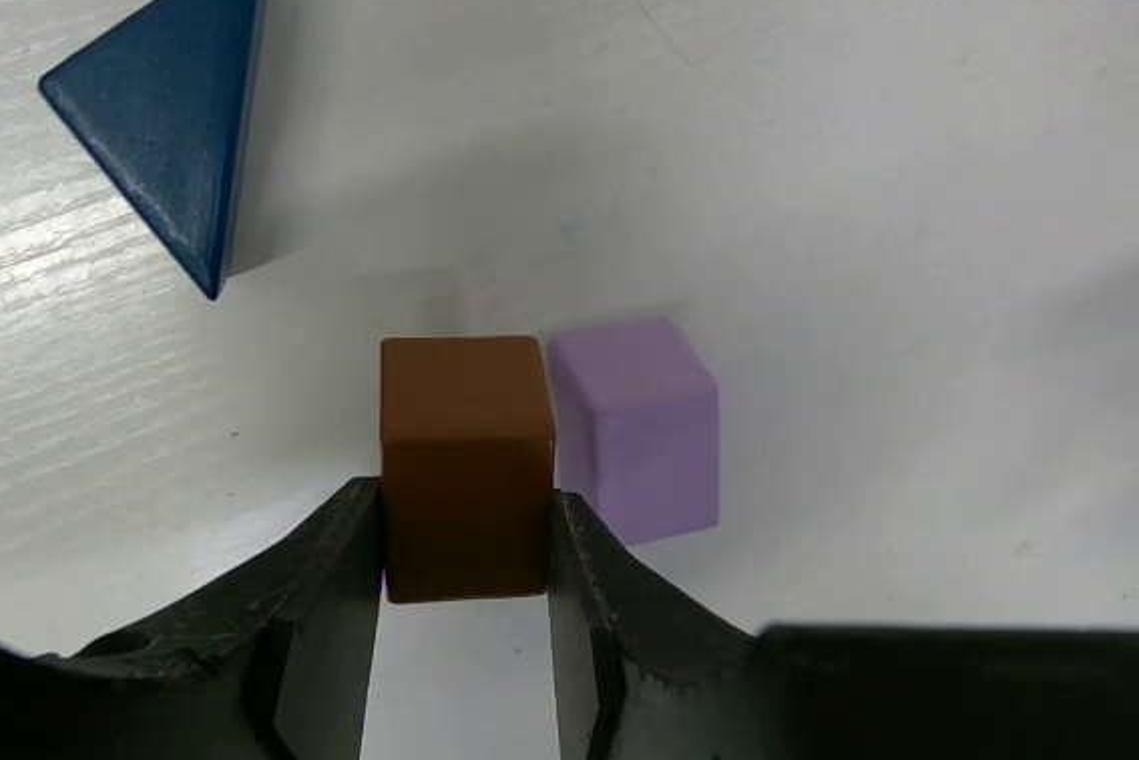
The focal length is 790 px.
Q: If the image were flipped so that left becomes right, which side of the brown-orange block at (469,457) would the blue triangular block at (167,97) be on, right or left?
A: right
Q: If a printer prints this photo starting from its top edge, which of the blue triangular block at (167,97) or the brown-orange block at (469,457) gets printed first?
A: the blue triangular block
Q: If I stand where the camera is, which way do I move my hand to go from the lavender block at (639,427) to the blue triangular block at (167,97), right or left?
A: left
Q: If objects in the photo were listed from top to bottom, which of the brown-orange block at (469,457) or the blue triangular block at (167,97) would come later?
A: the brown-orange block
